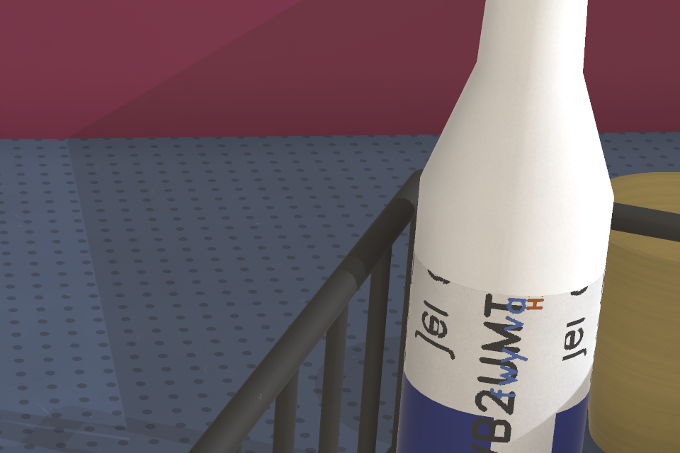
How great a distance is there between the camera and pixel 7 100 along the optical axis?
3.318 feet

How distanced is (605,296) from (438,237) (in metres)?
0.132

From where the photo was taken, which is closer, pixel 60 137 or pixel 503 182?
pixel 503 182

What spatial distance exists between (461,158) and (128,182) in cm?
38.7

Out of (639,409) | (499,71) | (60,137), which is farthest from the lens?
(60,137)

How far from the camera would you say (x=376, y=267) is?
66.2cm

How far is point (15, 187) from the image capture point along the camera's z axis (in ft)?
3.161

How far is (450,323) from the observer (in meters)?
0.629

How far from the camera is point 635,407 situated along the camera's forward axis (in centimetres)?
74.6

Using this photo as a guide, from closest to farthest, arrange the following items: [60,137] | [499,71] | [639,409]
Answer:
[499,71] < [639,409] < [60,137]

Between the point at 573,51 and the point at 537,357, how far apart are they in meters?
0.094

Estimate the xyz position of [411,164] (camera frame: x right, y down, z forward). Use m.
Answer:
(0.035, -0.031, 1.023)

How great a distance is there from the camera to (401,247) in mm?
929

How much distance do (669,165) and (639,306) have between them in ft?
1.091

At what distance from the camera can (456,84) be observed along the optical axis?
3.462 ft

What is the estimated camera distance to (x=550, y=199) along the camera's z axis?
60.9 centimetres

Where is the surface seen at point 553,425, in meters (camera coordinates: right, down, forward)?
(0.066, 0.062, 0.641)

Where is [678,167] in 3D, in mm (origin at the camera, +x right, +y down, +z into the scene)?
(171, -30, 1044)

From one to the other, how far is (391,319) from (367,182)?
0.150 meters

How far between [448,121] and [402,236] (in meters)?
0.314

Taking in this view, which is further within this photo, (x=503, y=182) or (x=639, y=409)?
(x=639, y=409)

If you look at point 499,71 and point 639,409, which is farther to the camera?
point 639,409

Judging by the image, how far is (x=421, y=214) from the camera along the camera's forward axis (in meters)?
0.633
